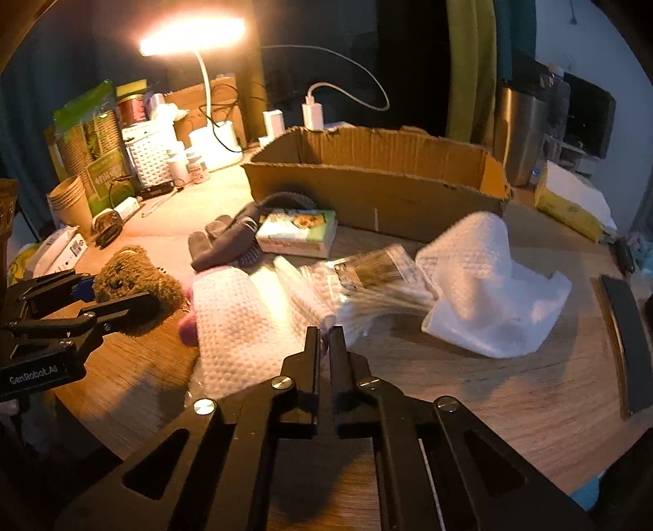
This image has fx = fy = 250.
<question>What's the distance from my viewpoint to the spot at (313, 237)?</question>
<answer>8.2 inches</answer>
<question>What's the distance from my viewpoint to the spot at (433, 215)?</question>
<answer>7.6 inches</answer>
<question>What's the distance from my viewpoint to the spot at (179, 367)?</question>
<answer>6.2 inches</answer>
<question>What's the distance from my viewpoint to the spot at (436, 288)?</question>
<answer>5.9 inches</answer>
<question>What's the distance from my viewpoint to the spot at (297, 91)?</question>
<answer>24.4 inches</answer>
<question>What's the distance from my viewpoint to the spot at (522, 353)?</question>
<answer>4.9 inches</answer>
